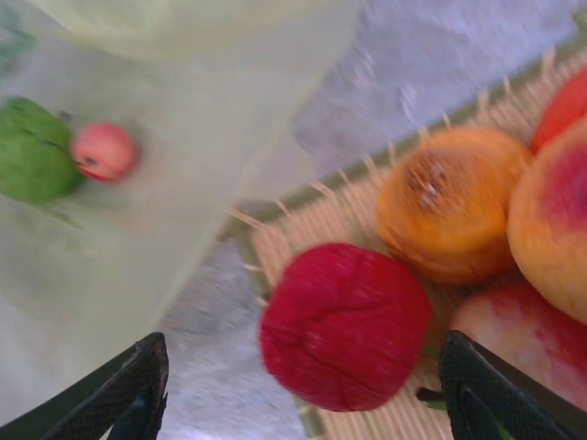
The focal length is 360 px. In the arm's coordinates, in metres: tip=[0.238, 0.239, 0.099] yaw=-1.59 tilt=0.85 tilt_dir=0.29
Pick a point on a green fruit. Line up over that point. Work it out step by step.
Green fruit: pixel (39, 171)
Spot straight below the gripper: (331, 350)
Offset right in the image ≈ -0.213 m
Offset up in the image ≈ 0.117 m
Image right, in the arm's axes = (cos(yaw), sin(yaw)) = (cos(-1.59), sin(-1.59)) = (-0.019, -1.000)
Image up, in the arm's axes = (-sin(yaw), cos(yaw)) = (1.000, -0.019)
Move = offset right × image right + offset up × image up = -0.213 × (-0.019, -1.000) + 0.117 × (1.000, -0.019) = (0.121, 0.211) m
Target = tip + move = (0.238, 0.239) + (0.121, 0.211) = (0.359, 0.450) m
Length of the move = √(0.121² + 0.211²) = 0.243 m
Lined up before moving (within 0.02 m)? 0.243 ≥ 0.02, so no
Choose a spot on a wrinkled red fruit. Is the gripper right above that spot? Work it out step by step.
Wrinkled red fruit: pixel (347, 315)
Spot straight below the gripper: (331, 350)
Offset right in the image ≈ 0.006 m
Offset up in the image ≈ 0.011 m
Image right, in the arm's axes = (cos(yaw), sin(yaw)) = (cos(-1.59), sin(-1.59)) = (-0.019, -1.000)
Image up, in the arm's axes = (-sin(yaw), cos(yaw)) = (1.000, -0.019)
Move = offset right × image right + offset up × image up = 0.006 × (-0.019, -1.000) + 0.011 × (1.000, -0.019) = (0.011, -0.006) m
Target = tip + move = (0.238, 0.239) + (0.011, -0.006) = (0.249, 0.233) m
Length of the move = √(0.011² + (-0.006)²) = 0.013 m
Lined up (within 0.02 m)? 0.013 < 0.02, so yes
